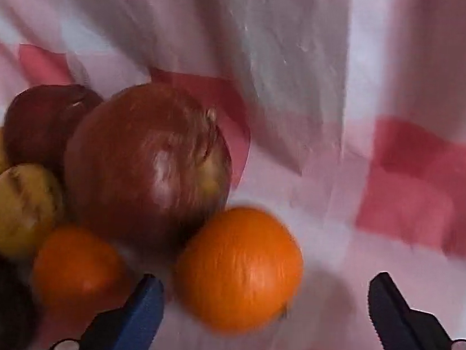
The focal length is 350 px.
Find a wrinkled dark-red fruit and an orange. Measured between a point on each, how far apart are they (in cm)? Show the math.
Wrinkled dark-red fruit: pixel (148, 162), depth ≈ 10.2 cm
Orange: pixel (238, 271), depth ≈ 9.7 cm
Difference across the image ≈ 4.3 cm
Depth difference = 10.2 − 9.7 = 0.5 cm
Distance = √(difference across the image² + depth difference²) = √(4.3² + 0.5²) = 4.3 cm
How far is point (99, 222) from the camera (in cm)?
10.7
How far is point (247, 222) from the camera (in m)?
0.10
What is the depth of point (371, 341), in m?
0.12
